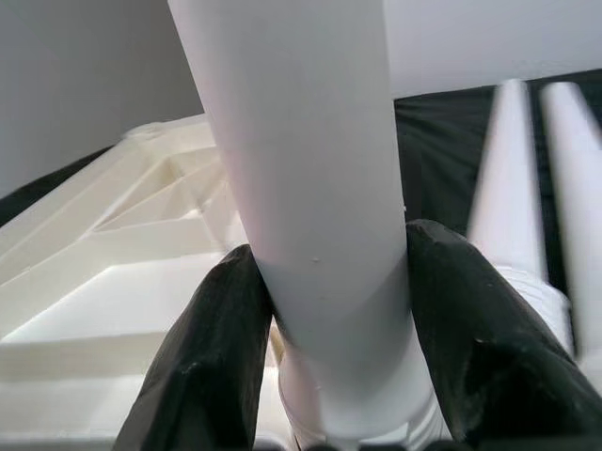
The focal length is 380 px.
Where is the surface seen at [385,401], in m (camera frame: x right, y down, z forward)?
(0.020, 0.043, 0.091)

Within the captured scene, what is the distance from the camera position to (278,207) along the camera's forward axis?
2.75 inches

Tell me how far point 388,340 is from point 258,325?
3.0cm

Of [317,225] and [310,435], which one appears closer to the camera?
[317,225]

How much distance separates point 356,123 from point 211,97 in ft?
0.085

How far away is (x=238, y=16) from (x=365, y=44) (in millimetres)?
21

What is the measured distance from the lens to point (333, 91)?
6.2cm

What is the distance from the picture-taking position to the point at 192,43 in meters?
0.064

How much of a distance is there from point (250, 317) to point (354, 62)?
1.94 inches

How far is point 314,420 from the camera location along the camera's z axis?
3.81 inches

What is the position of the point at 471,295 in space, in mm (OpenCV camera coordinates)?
(28, 12, 63)

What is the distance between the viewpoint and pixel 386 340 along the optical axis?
8.4 centimetres

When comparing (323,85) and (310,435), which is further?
(310,435)

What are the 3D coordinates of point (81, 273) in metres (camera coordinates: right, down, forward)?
(-0.154, 0.037, 0.265)

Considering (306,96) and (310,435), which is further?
(310,435)

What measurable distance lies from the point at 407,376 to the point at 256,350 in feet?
0.132

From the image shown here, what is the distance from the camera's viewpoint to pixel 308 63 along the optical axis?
0.060 metres

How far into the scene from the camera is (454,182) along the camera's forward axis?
1.066ft

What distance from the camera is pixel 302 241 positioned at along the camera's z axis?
0.072 metres

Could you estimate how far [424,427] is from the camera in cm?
9.6

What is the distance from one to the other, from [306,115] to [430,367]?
0.174 feet
